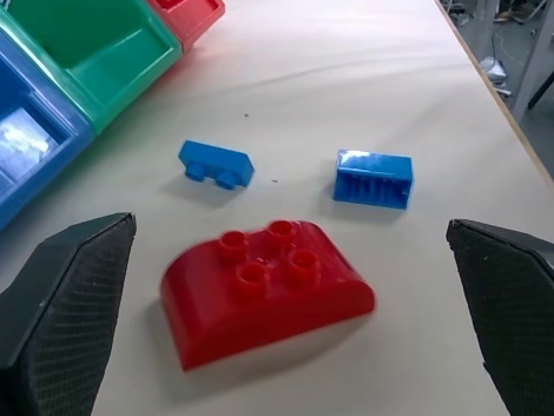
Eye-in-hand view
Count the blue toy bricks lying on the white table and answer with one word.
Two
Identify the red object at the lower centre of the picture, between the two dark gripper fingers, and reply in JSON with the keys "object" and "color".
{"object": "toy building block", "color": "red"}
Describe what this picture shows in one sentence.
A gripper with two dark fingers is above a white table holding a rounded red toy block and two smaller blue ones, with blue, green and red plastic bins at the upper left.
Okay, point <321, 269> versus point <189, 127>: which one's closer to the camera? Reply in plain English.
Point <321, 269> is in front.
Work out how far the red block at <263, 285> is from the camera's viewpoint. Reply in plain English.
13 centimetres.
